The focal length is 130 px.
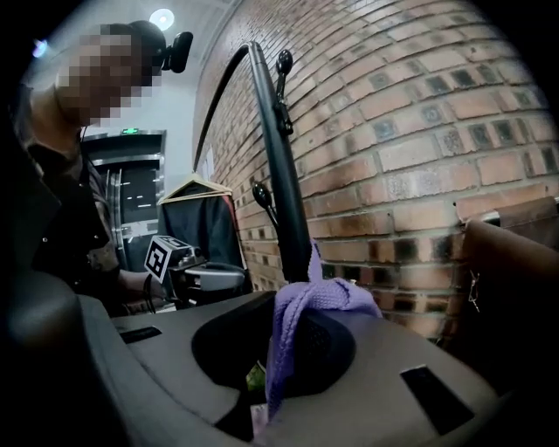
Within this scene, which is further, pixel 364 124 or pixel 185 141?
pixel 185 141

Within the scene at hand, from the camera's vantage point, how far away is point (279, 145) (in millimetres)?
112

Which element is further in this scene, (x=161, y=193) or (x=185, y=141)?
(x=185, y=141)

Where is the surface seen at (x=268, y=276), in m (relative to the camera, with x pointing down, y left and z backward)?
(0.250, 0.056, -0.595)

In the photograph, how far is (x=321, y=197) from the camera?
0.338m

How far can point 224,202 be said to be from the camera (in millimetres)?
739

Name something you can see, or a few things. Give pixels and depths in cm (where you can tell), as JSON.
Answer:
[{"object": "hanger", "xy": [200, 195]}, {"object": "pole", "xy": [280, 157], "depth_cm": 11.2}]

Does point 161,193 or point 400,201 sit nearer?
point 400,201

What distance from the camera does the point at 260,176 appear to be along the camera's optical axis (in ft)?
1.736

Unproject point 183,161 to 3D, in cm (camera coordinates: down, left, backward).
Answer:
(-115.6, 179.8, -201.0)

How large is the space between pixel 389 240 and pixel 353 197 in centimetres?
12.2

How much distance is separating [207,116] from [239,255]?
679mm

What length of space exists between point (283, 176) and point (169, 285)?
243 mm

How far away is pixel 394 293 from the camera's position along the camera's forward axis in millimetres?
220

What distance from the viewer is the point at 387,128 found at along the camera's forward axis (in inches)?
7.48

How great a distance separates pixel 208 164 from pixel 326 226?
1.294 meters

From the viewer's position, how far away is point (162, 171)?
1.779 m

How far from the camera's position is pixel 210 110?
35.3cm
